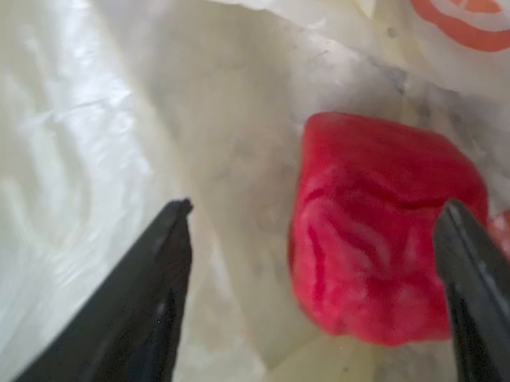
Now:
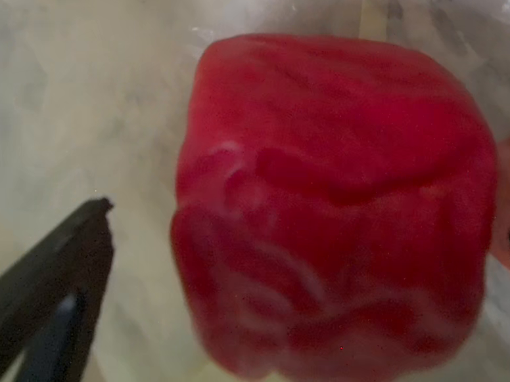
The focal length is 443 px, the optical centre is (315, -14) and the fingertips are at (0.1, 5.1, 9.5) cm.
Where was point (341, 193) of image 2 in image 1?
[401, 203]
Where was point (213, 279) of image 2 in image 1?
[322, 249]
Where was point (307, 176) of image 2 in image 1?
[383, 190]
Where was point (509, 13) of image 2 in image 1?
[503, 121]
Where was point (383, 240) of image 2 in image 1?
[421, 233]
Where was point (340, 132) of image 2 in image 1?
[402, 169]
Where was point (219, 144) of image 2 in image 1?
[331, 167]
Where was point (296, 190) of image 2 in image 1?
[377, 197]
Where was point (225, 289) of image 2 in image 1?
[330, 255]
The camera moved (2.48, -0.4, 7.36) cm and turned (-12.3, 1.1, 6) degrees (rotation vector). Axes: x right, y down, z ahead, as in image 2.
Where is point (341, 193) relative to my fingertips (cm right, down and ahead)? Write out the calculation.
Same point in image 1: (401, 203)
Lens distortion: small, but non-square pixels can throw off triangulation
Estimated depth ≈ 8.4 cm
Right of the camera ≈ 0.5 cm
Down from the camera ≈ 3.6 cm
Offset = (right, down, depth) − fingertips = (0.5, 3.6, 8.4) − (0.1, 5.1, 9.5) = (0.4, -1.5, -1.1) cm
Between the fingers? maybe
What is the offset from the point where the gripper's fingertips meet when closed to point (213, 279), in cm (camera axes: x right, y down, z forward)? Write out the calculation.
Same point in image 1: (322, 249)
Lens distortion: small
Without the rotation = (322, 249) rotated by (12.3, -1.1, -6) degrees = (333, 132)
Disparity in y = 132 − 279 = -147 px
Pixels from centre = 132 − (-14) = 146 px
Depth = (focal length × move down − pixels from centre × move ahead) / disparity = (443 × (-0.4) − 146 × 7.36) / (-147) = (-177.2 − 1074.56) / (-147) = -1251.76 / (-147) = 8.5 cm
Right of the camera ≈ -2.0 cm
Down from the camera ≈ 5.3 cm
Offset = (right, down, depth) − fingertips = (-2.0, 5.3, 8.5) − (0.1, 5.1, 9.5) = (-2.1, 0.2, -1.0) cm
Between the fingers? maybe
